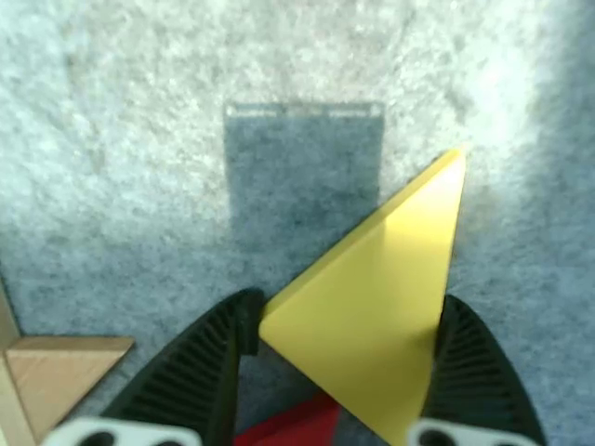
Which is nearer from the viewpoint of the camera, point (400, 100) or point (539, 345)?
point (400, 100)

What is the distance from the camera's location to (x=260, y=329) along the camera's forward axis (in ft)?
0.349

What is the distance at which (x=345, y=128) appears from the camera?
0.098 metres

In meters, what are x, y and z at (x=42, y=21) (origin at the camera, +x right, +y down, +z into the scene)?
(-0.058, -0.044, 0.091)

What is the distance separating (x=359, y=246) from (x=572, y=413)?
0.301 ft

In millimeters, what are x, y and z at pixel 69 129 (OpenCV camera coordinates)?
(-57, -22, 100)

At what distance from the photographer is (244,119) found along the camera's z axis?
0.098 m

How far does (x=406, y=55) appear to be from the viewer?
9.2 centimetres

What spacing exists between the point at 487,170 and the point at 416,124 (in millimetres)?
21

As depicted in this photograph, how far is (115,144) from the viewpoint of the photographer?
3.98 inches

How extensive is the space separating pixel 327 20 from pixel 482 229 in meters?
0.063

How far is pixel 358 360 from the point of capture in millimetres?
109

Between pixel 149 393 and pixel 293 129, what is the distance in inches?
2.51

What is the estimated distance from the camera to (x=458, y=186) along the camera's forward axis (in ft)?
0.306

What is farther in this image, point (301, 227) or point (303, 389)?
point (303, 389)

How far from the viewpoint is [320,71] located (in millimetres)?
94

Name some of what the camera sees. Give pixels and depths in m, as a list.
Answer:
- flat yellow triangle (372, 307): 0.104 m
